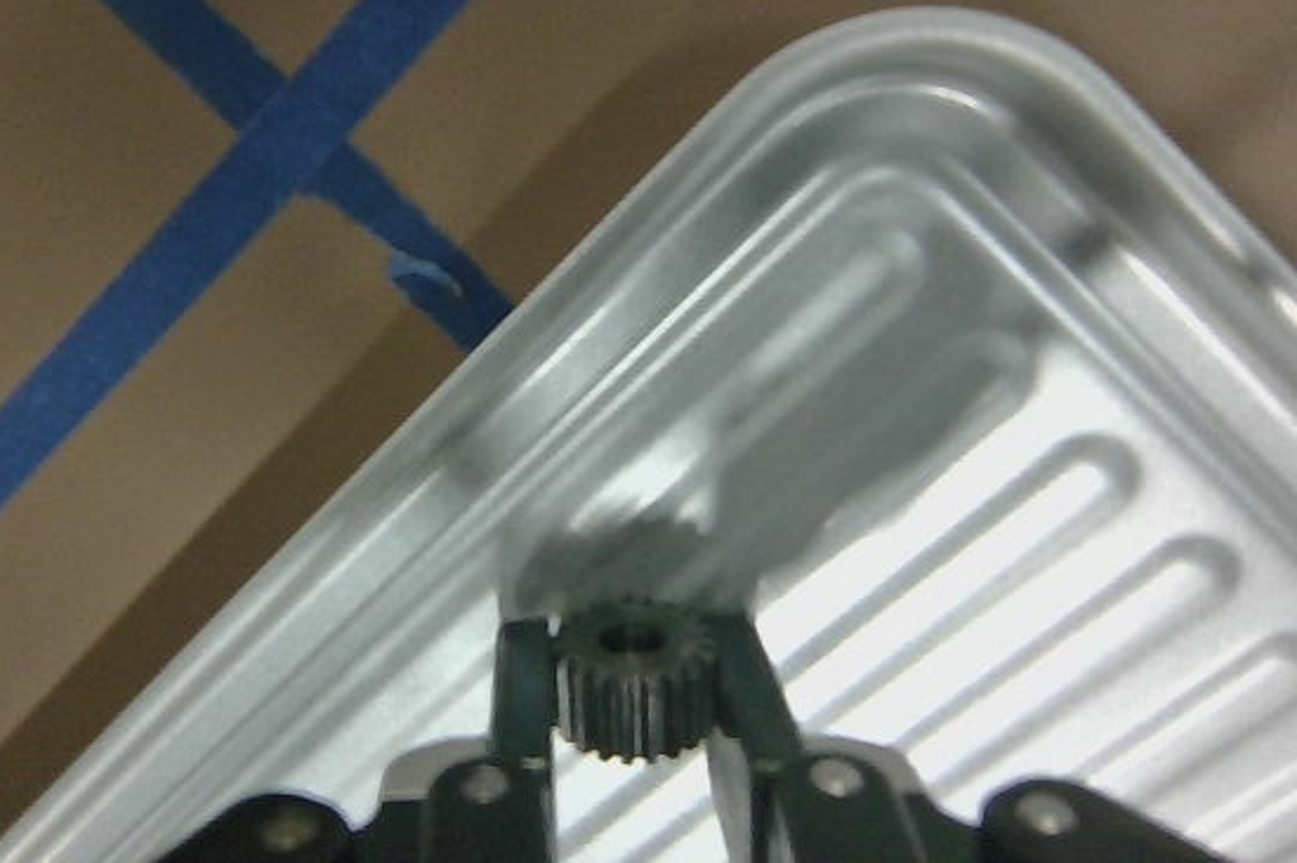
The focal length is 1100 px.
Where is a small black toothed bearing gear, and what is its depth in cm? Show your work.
Position in the image: (633, 656)
Edges: (557, 680), (713, 680)
Span in pixels = 713 - 557 = 156 px
Actual span ≈ 2.0 cm
Distance = focal length × actual span / span in pixels = 1100 × 2.0 / 156 = 14.1 cm
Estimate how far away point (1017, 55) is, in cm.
11.8
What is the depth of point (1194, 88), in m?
0.13
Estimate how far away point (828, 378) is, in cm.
14.0
